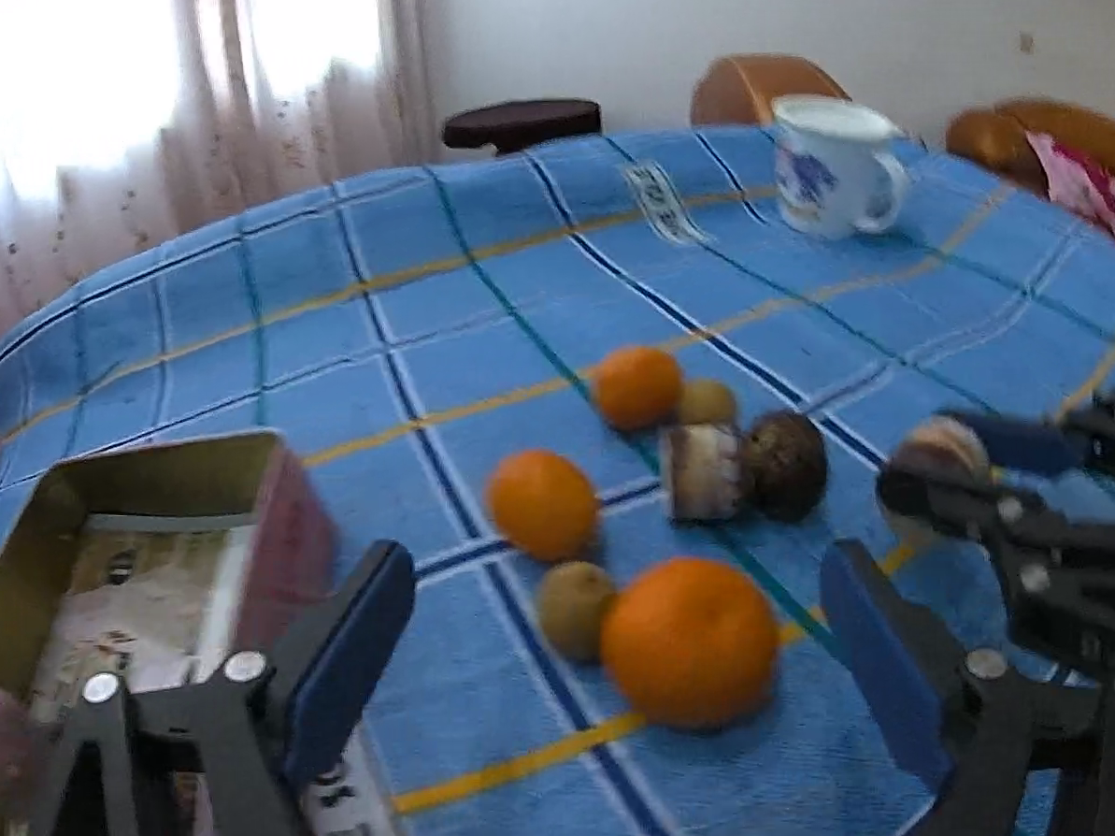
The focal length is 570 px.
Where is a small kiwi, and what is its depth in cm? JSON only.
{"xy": [706, 401], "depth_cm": 23.1}
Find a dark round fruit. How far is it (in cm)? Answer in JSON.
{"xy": [785, 465], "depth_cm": 18.6}
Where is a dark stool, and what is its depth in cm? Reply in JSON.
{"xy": [525, 119], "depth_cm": 186.7}
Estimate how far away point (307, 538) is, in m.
0.172
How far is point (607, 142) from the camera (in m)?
0.446
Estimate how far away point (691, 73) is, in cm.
216.1
